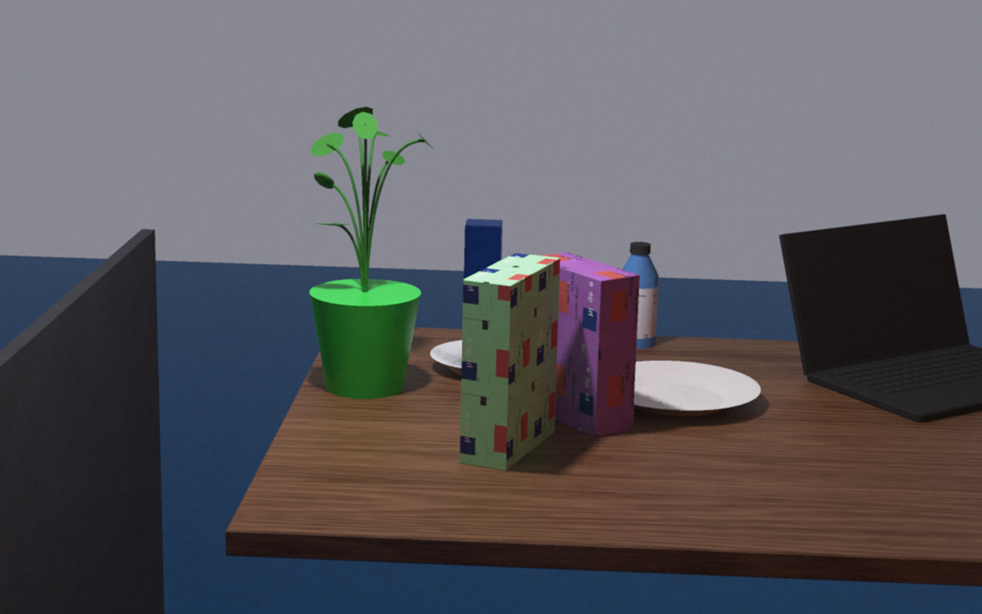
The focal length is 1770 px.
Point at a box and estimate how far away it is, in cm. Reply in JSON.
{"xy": [596, 345], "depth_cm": 217.0}
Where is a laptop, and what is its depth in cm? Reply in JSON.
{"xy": [884, 316], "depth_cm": 253.8}
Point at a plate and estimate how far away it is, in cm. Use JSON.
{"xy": [690, 388], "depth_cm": 239.3}
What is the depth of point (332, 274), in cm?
701.1
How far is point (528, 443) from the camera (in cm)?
213.2
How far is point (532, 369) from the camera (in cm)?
211.4
